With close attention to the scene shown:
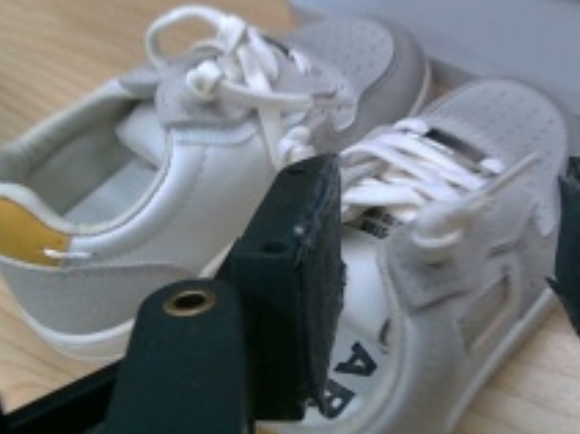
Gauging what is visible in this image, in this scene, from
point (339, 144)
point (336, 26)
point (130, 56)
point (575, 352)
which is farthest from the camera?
point (130, 56)

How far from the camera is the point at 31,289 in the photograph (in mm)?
174

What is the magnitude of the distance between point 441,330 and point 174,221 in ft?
0.262

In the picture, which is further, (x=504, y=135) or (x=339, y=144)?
(x=339, y=144)

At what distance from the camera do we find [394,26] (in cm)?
22.2

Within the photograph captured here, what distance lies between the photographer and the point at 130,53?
0.309 metres

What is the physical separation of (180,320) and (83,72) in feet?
0.872

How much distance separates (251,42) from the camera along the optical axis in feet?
0.573

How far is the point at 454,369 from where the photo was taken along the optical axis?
0.423 feet

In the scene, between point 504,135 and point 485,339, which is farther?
point 504,135

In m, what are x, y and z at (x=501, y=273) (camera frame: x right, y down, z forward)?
(0.052, 0.014, 0.143)

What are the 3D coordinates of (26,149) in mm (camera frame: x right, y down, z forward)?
(-75, -20, 190)

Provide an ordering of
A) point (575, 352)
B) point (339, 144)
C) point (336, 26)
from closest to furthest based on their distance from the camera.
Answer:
point (575, 352) → point (339, 144) → point (336, 26)

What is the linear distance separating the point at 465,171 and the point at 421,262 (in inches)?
1.41

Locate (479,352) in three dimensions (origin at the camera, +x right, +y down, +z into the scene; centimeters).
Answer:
(4.6, 3.3, 14.1)

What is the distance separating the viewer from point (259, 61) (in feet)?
0.574

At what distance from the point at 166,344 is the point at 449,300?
8.0 centimetres

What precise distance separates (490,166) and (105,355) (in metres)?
0.125

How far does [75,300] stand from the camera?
175mm

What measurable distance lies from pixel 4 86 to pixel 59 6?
0.064 metres

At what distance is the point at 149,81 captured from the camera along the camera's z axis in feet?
0.594

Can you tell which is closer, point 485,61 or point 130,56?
point 485,61

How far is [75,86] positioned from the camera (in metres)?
0.303
